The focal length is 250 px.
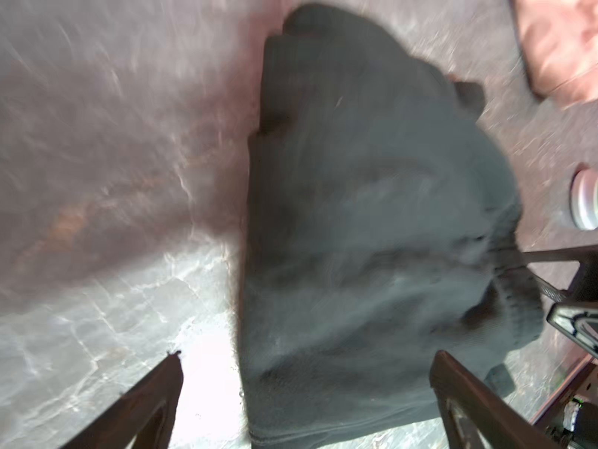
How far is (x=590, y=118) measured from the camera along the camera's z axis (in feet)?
1.298

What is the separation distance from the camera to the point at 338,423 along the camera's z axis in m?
0.166

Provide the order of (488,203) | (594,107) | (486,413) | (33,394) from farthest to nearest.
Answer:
(594,107) → (488,203) → (33,394) → (486,413)

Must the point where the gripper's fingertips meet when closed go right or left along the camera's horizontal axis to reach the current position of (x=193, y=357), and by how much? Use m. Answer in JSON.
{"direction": "left", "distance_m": 0.071}

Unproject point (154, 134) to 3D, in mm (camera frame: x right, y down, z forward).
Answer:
(-89, -52, 158)

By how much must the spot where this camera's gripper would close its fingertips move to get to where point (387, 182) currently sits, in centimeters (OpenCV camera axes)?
(4.6, -7.2, 4.3)

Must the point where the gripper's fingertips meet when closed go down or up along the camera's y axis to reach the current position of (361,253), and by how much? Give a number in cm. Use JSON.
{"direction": "up", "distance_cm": 3.5}

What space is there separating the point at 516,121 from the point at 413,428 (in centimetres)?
35.7

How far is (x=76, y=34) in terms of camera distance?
0.472 feet

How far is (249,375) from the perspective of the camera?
0.552 feet

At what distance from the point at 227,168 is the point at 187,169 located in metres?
0.025

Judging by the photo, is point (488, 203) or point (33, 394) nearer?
point (33, 394)

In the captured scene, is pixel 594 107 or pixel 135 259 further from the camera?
pixel 594 107

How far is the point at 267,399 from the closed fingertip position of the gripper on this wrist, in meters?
0.092

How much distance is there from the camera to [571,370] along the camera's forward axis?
14.68 inches

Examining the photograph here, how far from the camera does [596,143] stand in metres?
0.404

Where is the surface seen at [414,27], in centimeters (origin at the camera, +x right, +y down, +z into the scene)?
(11.4, -18.0, 24.2)

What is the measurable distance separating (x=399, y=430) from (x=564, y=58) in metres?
0.427

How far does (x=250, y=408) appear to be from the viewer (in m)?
0.169

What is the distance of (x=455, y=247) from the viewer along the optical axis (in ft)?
0.526

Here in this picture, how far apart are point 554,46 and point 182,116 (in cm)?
41.8

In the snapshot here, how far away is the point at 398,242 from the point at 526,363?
33.9 cm

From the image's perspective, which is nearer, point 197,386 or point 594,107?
point 197,386

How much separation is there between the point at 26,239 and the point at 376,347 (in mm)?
208

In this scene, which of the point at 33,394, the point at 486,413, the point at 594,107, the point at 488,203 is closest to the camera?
the point at 486,413

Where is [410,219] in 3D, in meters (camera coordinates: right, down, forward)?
(0.066, -0.003, 0.146)

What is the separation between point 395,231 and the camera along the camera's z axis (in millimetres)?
146
